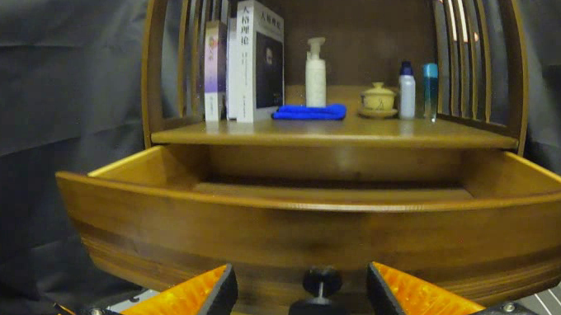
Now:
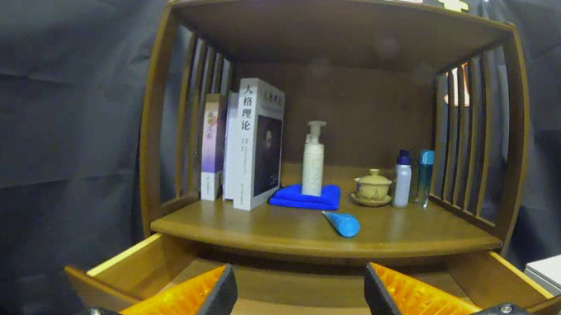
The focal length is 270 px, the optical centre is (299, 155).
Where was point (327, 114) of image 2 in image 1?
[327, 39]
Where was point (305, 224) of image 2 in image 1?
[311, 129]
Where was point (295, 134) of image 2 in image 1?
[297, 60]
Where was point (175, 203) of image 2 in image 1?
[177, 120]
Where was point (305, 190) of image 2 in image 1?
[309, 104]
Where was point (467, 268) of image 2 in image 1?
[483, 177]
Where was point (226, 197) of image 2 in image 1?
[230, 116]
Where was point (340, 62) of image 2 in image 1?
out of view
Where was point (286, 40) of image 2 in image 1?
out of view
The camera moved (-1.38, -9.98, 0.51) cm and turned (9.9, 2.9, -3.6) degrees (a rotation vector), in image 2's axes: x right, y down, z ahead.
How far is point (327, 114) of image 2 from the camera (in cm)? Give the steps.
Same point in image 1: (327, 39)
Lens distortion: too large to triangulate
Estimated depth ~ 65.8 cm
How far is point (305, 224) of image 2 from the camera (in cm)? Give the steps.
Same point in image 1: (311, 129)
Lens distortion: too large to triangulate
Estimated depth ~ 41.3 cm
